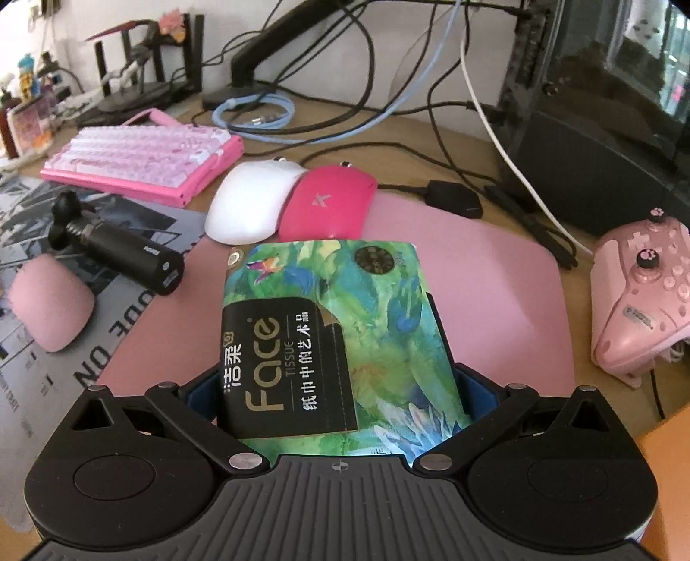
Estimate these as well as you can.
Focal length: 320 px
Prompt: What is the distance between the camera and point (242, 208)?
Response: roughly 20.6 cm

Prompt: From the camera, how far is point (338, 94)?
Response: roughly 41.2 cm

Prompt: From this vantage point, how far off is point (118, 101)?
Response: roughly 39.6 cm

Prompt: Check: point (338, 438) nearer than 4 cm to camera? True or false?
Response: false

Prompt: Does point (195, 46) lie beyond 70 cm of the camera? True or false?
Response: false

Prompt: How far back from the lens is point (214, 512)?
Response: roughly 4.0 cm

